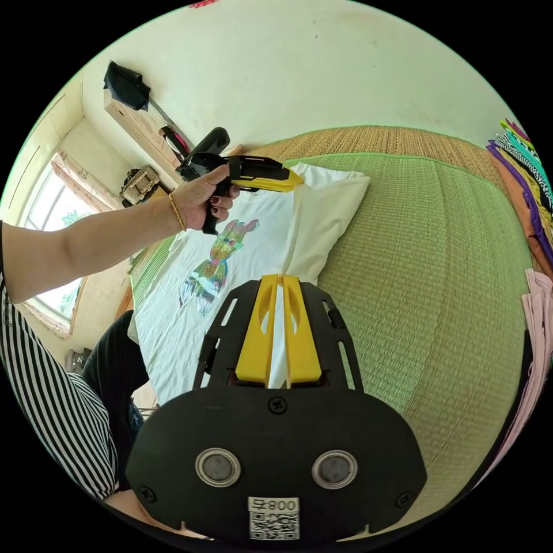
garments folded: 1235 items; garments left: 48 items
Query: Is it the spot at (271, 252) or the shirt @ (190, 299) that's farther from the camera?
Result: The shirt @ (190, 299)
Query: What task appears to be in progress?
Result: Someone seems to be folding or spreading out a piece of white clothing using two hand-held grippers.
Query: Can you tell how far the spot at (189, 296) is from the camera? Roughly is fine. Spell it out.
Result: Thirty-two centimetres
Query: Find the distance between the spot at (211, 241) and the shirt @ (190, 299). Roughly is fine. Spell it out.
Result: Sixteen centimetres
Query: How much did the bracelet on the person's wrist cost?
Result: Can't tell from the photo.
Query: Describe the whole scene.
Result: A fisheye view shows a room with pale walls, a window on the left and a woven green mat. A person in a striped top is handling white fabric with a shiny printed design, using black and yellow grippers. Colorful fabrics are piled along the right edge.
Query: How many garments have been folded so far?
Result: So far, 1235 items have been folded.
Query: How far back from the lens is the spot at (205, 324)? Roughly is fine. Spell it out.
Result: Twenty-six centimetres
